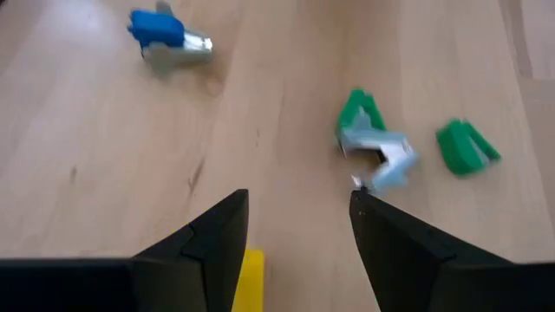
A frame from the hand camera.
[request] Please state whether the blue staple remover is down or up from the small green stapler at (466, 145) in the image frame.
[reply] Up
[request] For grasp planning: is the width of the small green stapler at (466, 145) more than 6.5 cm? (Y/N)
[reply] N
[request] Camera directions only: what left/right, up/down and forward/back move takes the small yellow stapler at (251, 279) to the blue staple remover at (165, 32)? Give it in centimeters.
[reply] 6.8 cm to the left, then 15.7 cm up, then 5.4 cm forward
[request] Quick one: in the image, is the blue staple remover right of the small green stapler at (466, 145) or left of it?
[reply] Left
